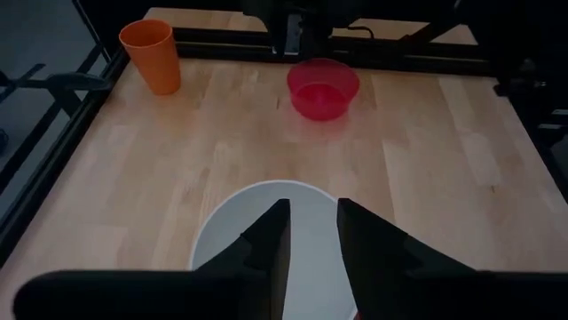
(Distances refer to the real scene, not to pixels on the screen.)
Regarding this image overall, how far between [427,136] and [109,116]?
53.9cm

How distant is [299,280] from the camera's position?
298 millimetres

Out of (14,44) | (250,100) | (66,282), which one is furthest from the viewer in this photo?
(14,44)

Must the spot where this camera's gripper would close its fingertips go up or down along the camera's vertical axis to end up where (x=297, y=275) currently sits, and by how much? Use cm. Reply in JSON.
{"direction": "down", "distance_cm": 9.9}

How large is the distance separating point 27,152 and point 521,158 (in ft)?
6.552

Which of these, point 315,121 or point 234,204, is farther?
point 315,121

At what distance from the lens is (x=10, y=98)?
5.596ft

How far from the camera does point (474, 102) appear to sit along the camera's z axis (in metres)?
0.531

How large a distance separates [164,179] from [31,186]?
0.171 metres

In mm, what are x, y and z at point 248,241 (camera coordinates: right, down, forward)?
(-9, 19, 69)

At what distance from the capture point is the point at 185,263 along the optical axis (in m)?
0.350

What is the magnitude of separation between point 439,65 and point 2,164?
1937 millimetres

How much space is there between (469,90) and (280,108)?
37.2cm

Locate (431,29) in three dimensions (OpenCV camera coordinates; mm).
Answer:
(277, -253, 541)

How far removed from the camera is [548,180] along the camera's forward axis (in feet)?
1.424

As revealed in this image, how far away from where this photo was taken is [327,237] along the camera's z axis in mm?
295

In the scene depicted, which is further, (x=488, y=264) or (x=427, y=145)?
(x=427, y=145)

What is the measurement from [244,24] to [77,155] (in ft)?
1.412

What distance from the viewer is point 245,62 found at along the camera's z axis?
1.910ft

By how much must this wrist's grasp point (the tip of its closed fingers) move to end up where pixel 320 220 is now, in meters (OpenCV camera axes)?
(0.026, 0.040, 0.186)

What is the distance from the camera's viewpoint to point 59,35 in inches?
83.57

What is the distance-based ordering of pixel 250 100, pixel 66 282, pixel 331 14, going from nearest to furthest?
pixel 66 282
pixel 331 14
pixel 250 100

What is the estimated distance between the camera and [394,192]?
0.414 meters

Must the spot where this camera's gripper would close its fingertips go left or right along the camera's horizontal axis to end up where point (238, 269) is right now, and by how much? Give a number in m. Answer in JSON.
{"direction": "left", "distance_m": 0.020}

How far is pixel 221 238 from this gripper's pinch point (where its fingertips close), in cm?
19.1

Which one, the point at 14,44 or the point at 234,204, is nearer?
the point at 234,204

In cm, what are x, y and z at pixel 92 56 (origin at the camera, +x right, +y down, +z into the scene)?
(-134.9, -74.0, 198.0)
